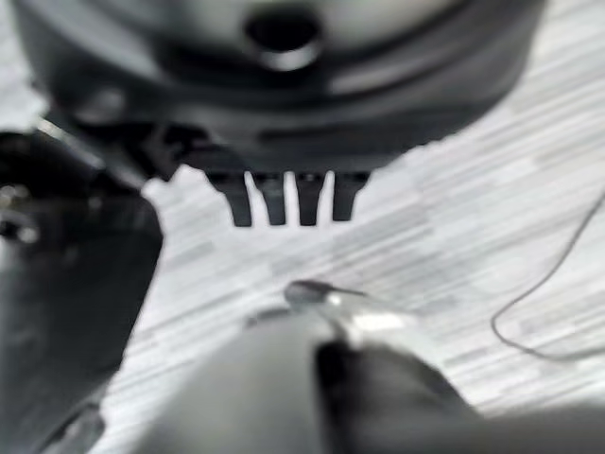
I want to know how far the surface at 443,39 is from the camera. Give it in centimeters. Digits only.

4.7

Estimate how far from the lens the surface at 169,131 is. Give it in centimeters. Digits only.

6.8

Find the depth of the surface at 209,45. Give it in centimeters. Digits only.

4.5

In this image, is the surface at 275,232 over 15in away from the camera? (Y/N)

Y

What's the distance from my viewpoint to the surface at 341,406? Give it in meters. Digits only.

0.069

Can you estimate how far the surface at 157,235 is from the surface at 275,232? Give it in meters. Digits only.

0.531

